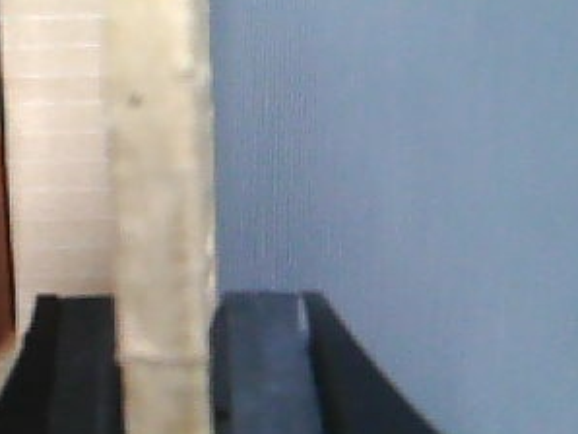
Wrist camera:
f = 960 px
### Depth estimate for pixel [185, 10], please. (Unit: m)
0.076 metres

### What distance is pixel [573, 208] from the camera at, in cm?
41.7 centimetres

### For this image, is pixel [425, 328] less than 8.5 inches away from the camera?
No

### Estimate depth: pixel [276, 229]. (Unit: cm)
38.8 centimetres

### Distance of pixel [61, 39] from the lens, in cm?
27.9 centimetres

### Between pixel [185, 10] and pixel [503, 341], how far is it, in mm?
360 millimetres

